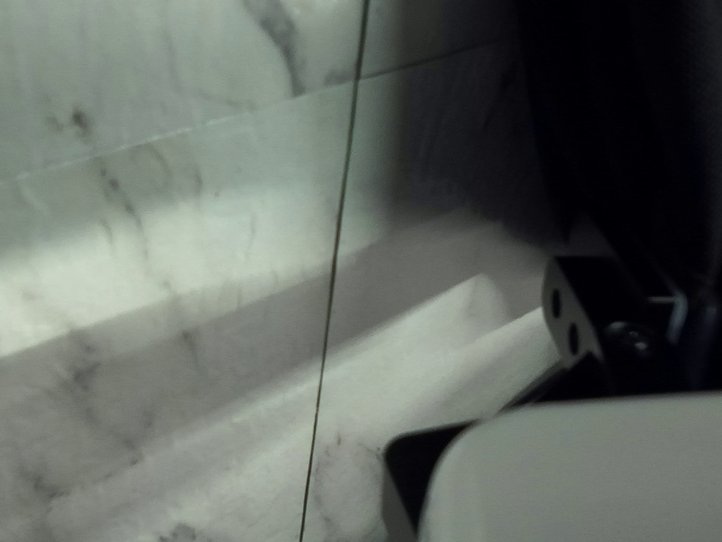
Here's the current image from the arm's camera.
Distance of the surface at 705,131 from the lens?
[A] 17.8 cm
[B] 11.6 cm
B
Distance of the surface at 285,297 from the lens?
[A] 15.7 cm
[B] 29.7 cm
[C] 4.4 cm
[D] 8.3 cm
A
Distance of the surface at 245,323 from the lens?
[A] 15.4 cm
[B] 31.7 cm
A
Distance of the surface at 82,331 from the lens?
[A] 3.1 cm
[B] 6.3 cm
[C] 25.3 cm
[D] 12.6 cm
D
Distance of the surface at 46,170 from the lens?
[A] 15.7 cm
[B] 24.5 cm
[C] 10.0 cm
C
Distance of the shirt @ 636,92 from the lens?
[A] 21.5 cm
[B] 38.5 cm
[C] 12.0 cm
C
